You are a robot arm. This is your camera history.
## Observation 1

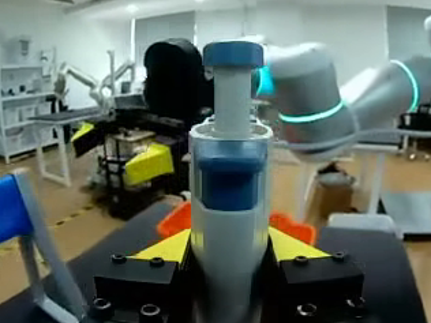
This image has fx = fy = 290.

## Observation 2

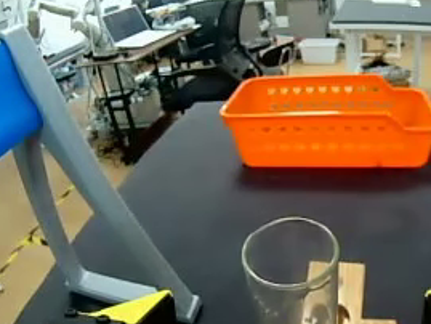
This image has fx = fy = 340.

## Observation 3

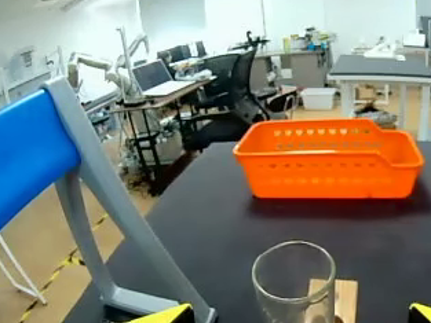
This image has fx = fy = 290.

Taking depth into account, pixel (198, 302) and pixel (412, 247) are 0.3 m apart.
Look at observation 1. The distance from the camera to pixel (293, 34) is 4.6 m.
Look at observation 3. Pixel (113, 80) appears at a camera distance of 2.6 m.
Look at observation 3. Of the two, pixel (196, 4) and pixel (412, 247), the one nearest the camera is pixel (412, 247).
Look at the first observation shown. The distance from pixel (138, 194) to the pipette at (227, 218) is 2.8 m.
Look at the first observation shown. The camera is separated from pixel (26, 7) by 3.6 m.
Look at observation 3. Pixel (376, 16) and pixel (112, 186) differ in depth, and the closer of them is pixel (112, 186).
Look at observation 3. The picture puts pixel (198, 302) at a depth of 0.3 m.
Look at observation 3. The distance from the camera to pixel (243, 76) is 1.8 m.
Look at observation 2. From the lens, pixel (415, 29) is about 1.3 m away.
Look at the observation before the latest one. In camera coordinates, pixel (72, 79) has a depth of 4.5 m.
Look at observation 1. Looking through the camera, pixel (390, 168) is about 3.2 m away.
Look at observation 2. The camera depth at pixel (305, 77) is 0.5 m.
